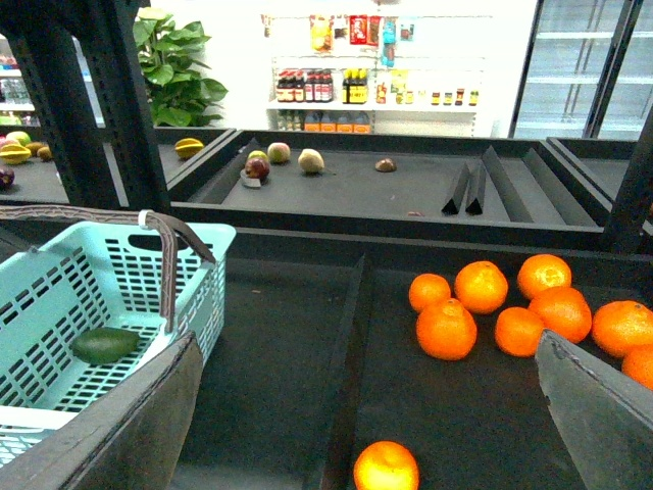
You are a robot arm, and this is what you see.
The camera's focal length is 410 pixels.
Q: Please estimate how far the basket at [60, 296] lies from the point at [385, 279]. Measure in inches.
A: Somewhere around 22.9 in.
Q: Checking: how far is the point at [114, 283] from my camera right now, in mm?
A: Depth: 724 mm.
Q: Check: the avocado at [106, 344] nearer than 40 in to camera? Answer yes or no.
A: yes
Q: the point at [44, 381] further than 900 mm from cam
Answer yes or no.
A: no
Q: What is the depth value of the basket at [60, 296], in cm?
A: I'd estimate 63.2 cm.
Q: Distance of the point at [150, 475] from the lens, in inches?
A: That's 3.2 in.
